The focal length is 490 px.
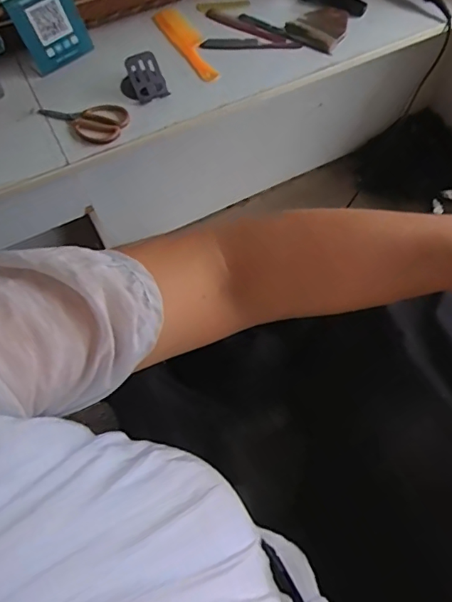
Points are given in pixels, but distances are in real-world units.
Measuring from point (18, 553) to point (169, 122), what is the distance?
0.82 meters

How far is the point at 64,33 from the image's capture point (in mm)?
896

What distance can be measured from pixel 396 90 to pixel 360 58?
55.7 cm

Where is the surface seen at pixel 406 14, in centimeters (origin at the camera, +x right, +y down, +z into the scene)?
(38.4, -61.2, 97.2)

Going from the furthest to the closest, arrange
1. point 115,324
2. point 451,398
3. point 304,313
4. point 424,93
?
point 424,93, point 451,398, point 304,313, point 115,324

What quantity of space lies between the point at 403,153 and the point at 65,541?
1.86 metres

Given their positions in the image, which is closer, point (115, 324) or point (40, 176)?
point (115, 324)

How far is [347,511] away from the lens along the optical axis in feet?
1.94

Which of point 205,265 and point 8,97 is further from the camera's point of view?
point 8,97

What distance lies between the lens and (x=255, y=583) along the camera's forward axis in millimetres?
268

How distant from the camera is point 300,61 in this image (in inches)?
38.05

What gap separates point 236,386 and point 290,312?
472 millimetres

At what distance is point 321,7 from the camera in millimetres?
994

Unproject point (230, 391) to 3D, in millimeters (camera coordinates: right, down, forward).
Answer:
(10, 138, 771)

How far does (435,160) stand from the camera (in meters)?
1.76

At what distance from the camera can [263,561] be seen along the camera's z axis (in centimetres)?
29.6

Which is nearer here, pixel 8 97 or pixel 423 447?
pixel 423 447

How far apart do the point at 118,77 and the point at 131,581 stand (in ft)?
2.87

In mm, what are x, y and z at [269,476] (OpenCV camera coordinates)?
(62, 238, 677)

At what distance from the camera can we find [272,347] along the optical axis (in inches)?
30.28

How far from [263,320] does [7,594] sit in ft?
0.63

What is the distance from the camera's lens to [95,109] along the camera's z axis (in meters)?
0.86

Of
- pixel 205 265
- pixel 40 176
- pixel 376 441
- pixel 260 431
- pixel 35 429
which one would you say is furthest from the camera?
pixel 40 176
